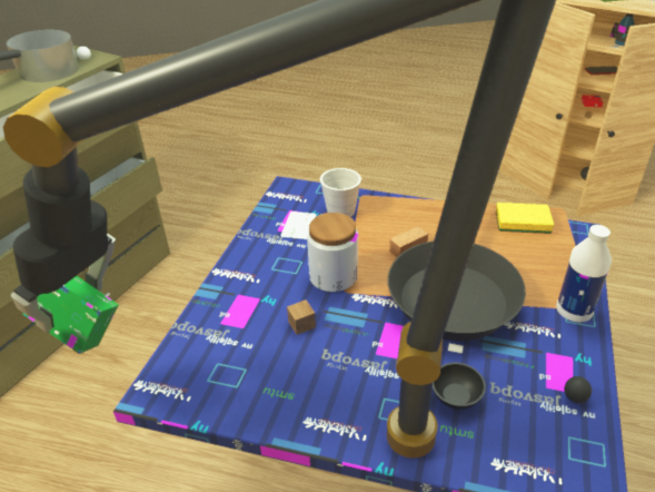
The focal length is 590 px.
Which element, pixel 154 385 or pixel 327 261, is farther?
pixel 327 261

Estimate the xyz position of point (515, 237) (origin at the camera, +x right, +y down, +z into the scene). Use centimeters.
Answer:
(38.4, -1.7, 118.3)

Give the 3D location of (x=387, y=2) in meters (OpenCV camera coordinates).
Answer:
(0.046, -0.184, 0.447)

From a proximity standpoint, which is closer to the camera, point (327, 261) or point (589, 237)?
point (589, 237)

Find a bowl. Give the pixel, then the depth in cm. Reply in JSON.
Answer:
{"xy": [459, 385], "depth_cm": 89.6}

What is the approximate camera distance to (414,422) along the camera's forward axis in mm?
779

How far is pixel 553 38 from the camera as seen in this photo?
2336mm

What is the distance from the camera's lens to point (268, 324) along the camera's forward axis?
3.339 feet

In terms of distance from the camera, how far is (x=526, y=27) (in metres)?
0.44

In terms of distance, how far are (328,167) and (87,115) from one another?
7.974 feet

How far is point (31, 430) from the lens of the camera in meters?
1.82

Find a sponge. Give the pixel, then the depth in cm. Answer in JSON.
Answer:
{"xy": [524, 218], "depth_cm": 119.1}

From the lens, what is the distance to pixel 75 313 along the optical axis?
0.78 metres

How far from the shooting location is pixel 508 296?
103.2cm

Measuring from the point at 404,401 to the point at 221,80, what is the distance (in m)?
0.47

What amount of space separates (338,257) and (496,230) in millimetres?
381

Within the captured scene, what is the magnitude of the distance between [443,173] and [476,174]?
240.7 centimetres

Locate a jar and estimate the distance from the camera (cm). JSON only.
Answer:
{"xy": [333, 252], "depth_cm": 101.0}

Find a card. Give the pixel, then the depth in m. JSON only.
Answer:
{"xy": [297, 225], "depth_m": 1.235}

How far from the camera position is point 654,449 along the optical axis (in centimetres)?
166.8
